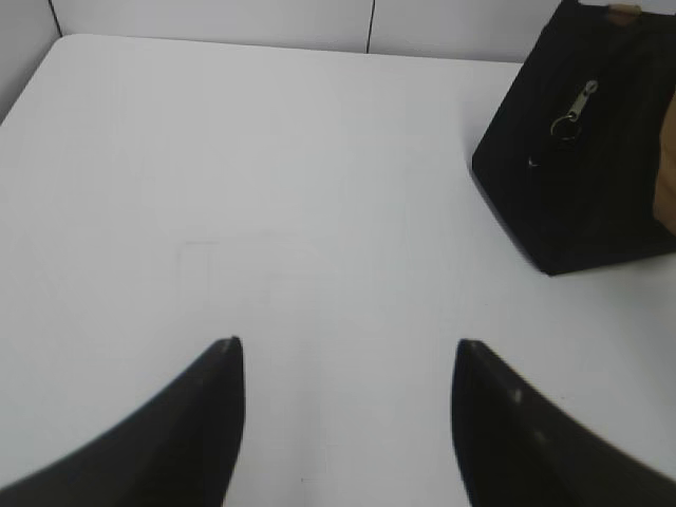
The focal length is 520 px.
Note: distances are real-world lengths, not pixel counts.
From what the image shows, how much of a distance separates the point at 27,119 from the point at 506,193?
0.523m

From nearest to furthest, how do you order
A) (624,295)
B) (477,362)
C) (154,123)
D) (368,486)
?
(477,362) < (368,486) < (624,295) < (154,123)

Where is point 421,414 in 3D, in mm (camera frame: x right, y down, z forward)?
(58, 126, 373)

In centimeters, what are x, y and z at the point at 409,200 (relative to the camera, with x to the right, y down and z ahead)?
(6.9, -3.9, 52.6)

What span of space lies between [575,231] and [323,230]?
8.53 inches

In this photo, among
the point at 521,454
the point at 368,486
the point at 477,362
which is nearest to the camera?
the point at 521,454

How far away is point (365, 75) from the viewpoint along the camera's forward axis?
684mm

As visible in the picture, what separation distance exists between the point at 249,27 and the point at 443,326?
491 millimetres

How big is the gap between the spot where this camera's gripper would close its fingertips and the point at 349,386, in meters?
0.277

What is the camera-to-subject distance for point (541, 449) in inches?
2.96

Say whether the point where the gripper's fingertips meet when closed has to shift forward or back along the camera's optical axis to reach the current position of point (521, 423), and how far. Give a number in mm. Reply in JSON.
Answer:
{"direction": "back", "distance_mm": 37}

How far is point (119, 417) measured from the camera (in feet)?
1.186

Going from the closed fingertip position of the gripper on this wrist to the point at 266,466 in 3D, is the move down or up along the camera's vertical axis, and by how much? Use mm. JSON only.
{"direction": "down", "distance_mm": 118}

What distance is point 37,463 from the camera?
0.339 m

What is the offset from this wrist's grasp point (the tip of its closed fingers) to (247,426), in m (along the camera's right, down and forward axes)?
(-0.067, 0.098, 0.242)

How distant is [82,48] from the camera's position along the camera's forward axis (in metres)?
0.696

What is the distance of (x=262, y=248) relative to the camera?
0.471m

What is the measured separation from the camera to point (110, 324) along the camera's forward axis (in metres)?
0.411

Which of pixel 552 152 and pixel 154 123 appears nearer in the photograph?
pixel 552 152

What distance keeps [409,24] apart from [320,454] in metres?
0.561

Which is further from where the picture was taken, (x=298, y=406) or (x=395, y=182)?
(x=395, y=182)

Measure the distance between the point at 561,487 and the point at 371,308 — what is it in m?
0.367

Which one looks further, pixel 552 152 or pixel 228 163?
pixel 228 163

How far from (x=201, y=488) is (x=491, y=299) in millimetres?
387

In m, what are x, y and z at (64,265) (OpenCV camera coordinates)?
(-0.237, 0.023, 0.448)

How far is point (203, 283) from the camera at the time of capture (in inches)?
17.38

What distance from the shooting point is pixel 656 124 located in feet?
1.167
